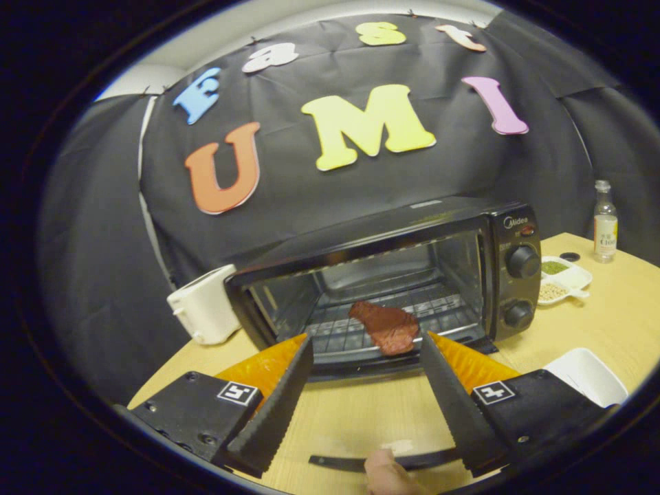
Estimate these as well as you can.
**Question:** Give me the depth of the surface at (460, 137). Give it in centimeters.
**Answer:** 49.6 cm from the camera.

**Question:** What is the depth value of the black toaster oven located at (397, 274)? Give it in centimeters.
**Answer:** Maybe 41.1 cm.

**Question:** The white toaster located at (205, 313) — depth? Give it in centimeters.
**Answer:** It's about 43.3 cm away.

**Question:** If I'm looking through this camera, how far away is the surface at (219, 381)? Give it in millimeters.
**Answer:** Approximately 73 mm.

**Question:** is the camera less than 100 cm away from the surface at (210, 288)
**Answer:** yes

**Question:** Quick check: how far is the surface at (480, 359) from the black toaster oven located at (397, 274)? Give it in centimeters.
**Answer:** Straight line: 32.9 cm.

